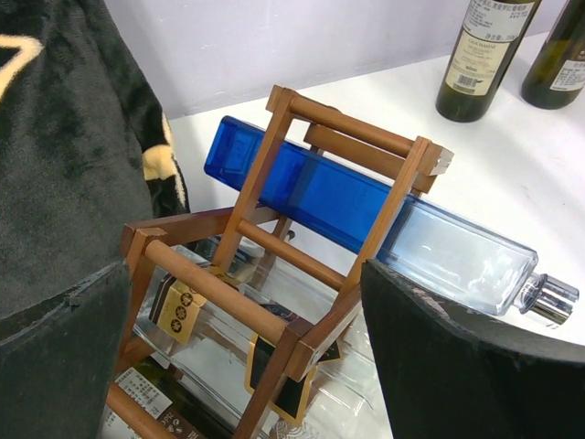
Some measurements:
(1) Up or down in the image: which way must the rack at (411, 160) move to reach the blue-labelled bottle at (470, 264)?
Solution: Down
(2) Would moving right or moving left take the gripper away from the blue-labelled bottle at (470, 264)?
Solution: Left
(3) Is the rack at (411, 160) right or left of the gripper's fingertips from this viewpoint?
Solution: Right
